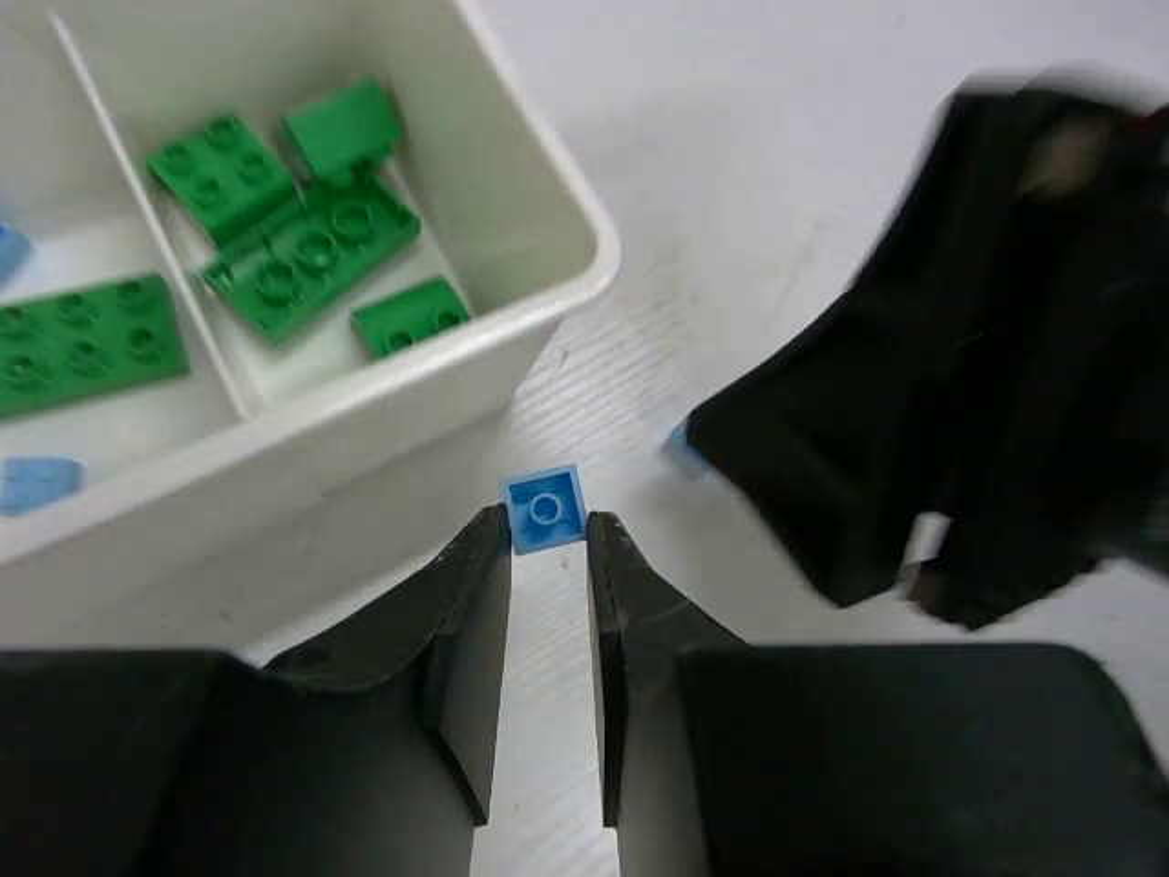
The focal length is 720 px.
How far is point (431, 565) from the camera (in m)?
0.11
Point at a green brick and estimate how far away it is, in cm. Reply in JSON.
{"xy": [86, 342], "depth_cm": 20.5}
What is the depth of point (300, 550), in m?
0.22
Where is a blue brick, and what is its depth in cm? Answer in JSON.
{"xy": [545, 503], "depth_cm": 15.6}
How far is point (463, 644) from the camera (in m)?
0.10
